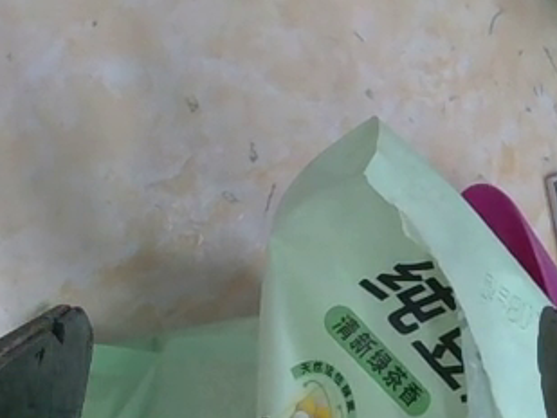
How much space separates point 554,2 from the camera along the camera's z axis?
49.6 cm

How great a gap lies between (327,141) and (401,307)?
0.579 feet

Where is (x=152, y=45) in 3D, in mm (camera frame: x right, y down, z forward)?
(-57, -74, 361)

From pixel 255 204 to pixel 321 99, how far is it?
0.067 meters

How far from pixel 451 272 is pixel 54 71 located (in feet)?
0.662

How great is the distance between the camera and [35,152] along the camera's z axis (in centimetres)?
33.4

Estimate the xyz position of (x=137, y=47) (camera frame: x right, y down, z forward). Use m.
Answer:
(-0.063, -0.073, 0.357)

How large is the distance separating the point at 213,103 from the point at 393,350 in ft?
0.559

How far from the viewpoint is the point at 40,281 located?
0.333 metres

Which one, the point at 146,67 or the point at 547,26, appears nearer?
the point at 146,67

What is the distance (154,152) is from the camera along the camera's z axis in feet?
1.179

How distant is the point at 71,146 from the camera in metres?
0.341

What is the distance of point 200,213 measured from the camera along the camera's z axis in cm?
37.0

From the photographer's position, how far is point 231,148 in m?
0.379

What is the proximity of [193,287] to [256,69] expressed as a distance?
0.111 metres

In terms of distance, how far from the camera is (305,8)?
1.320 ft

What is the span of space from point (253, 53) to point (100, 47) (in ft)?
0.252

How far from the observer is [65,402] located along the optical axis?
0.137 m

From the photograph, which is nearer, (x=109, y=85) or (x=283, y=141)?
(x=109, y=85)

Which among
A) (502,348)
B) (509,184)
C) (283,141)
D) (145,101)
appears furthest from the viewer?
(509,184)

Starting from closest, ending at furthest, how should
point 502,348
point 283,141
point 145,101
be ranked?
1. point 502,348
2. point 145,101
3. point 283,141

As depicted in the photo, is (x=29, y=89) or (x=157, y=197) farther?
(x=157, y=197)

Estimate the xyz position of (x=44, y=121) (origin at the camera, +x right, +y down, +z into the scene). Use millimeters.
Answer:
(-99, -37, 336)
